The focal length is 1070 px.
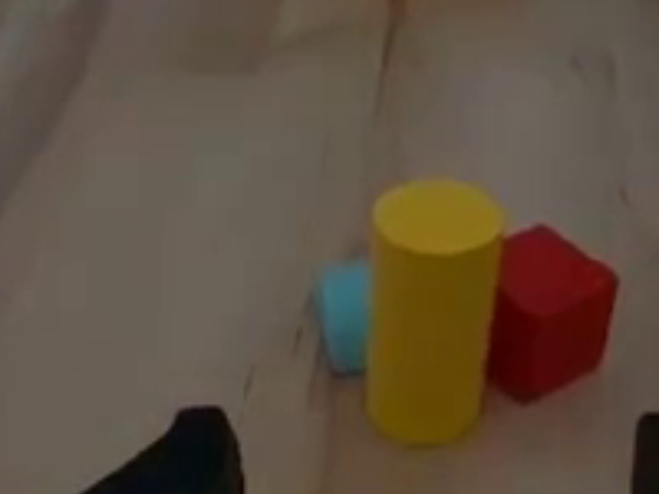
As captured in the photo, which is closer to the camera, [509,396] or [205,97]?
[509,396]

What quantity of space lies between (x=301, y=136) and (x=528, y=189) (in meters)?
0.082

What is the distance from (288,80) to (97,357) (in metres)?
0.162

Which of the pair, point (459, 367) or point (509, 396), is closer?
point (459, 367)

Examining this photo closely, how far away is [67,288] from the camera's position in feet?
1.017

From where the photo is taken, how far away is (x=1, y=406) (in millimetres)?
272

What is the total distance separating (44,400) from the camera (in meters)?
0.272

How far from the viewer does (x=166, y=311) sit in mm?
301

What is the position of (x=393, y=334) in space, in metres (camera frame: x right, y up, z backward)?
(0.015, -0.020, -0.242)

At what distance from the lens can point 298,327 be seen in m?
0.295

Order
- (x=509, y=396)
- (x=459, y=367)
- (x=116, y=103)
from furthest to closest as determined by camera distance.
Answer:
(x=116, y=103), (x=509, y=396), (x=459, y=367)

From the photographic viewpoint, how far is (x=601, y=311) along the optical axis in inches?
10.48

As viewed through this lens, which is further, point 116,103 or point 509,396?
point 116,103

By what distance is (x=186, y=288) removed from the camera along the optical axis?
1.016ft

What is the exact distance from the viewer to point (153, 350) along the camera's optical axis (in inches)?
11.31

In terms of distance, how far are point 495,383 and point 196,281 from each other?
0.093 m

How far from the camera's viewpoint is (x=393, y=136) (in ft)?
1.237

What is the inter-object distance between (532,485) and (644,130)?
17.7cm

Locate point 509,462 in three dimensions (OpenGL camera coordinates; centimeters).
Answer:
(4.3, -5.2, -25.5)

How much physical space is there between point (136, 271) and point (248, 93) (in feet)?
0.362

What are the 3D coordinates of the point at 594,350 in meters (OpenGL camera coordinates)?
(0.069, -0.027, -0.274)

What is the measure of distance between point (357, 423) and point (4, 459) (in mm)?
86

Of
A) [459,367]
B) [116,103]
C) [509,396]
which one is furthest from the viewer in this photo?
[116,103]
